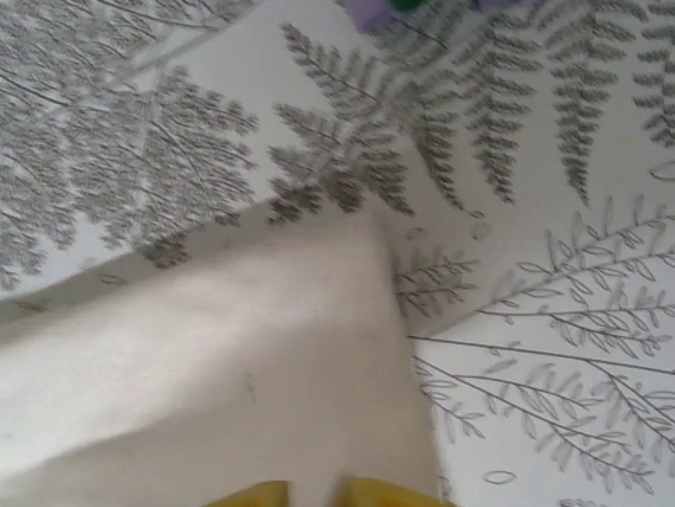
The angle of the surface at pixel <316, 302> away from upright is 80 degrees.
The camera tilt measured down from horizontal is 78 degrees.
